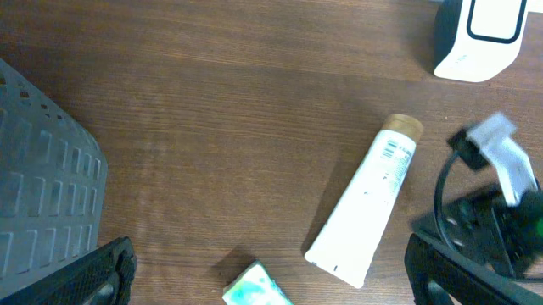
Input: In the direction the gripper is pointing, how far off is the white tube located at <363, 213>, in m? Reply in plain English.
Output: Projected onto the approach axis, the distance from the fingertips to the white tube located at <363, 213> comes to 0.192 m.
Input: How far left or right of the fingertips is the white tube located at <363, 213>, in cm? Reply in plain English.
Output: The lateral move that lines the hand up with the white tube located at <363, 213> is 10.8 cm to the right.
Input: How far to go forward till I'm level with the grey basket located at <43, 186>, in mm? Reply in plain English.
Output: The along-axis distance from the fingertips to the grey basket located at <43, 186> works out to 98 mm.
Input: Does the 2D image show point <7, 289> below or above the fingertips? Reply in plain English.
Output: Point <7, 289> appears below the fingertips in the 2D image.
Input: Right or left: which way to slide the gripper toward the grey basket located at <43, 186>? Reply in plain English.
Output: Relative to the end effector, the grey basket located at <43, 186> falls on the left.
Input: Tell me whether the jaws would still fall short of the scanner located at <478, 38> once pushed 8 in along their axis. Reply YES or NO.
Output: YES.
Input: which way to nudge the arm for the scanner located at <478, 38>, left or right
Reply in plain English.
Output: Horizontally, the scanner located at <478, 38> is offset from the gripper to the right.
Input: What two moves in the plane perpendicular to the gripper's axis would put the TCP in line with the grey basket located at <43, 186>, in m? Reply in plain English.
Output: To line the gripper up with the grey basket located at <43, 186> in its own frame, it should move 0.169 m to the left and 0.039 m down.
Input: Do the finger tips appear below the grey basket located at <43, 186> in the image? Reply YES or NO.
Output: YES.
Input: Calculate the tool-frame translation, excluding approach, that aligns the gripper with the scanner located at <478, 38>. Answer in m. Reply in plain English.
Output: The in-plane displacement from the gripper axis to the scanner located at <478, 38> amounts to 0.268 m to the right and 0.050 m up.
